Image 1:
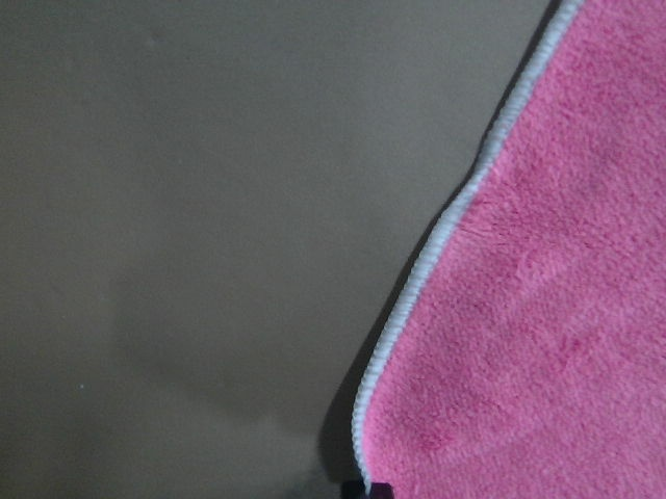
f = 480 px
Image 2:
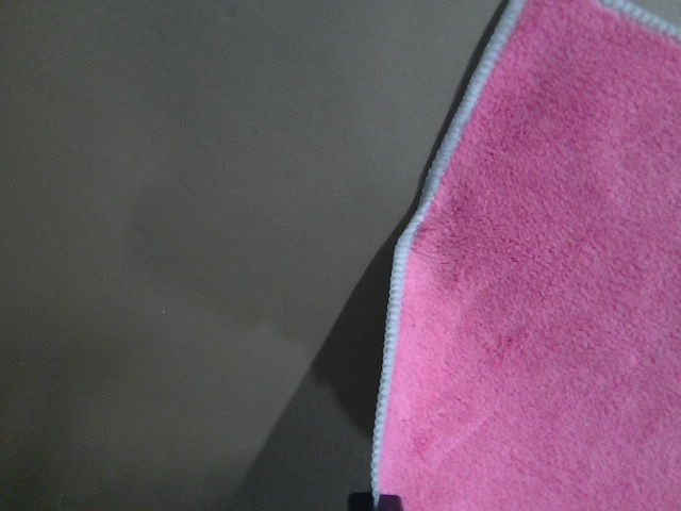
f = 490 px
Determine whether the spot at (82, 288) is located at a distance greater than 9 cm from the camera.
yes

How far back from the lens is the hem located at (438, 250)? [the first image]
16.5 cm

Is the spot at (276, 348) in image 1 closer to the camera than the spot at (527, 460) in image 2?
yes

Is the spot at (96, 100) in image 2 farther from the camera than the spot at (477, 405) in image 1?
yes

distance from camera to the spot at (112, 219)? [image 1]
17.1 cm

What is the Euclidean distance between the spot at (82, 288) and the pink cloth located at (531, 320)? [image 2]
19.2 cm

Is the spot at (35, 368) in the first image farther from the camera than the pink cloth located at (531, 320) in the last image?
no

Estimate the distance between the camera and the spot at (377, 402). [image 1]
16.6 cm

